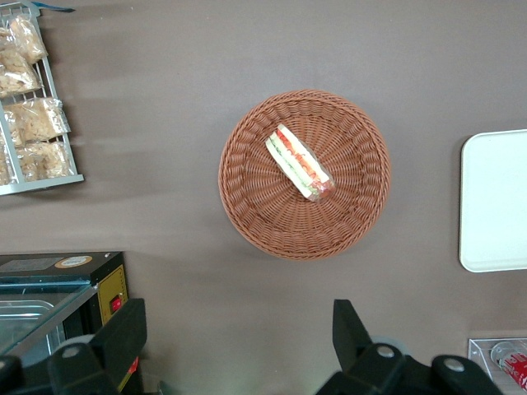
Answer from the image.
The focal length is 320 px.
<question>Select right or left: which side of the round reddish-brown wicker basket @ x=239, y=169 is the cream rectangular tray @ x=494, y=202 on in the image?
1: left
2: right</question>
<answer>2</answer>
<question>The sandwich @ x=298, y=162 is the target. Which way does the cream rectangular tray @ x=494, y=202 have to move in the image to reach it, right or left?
1: left
2: right</question>
<answer>1</answer>
<question>Do you think the round reddish-brown wicker basket @ x=239, y=169 is narrow enough for the gripper fingers if they open to 500 millimetres?
1: Yes
2: No</question>
<answer>1</answer>
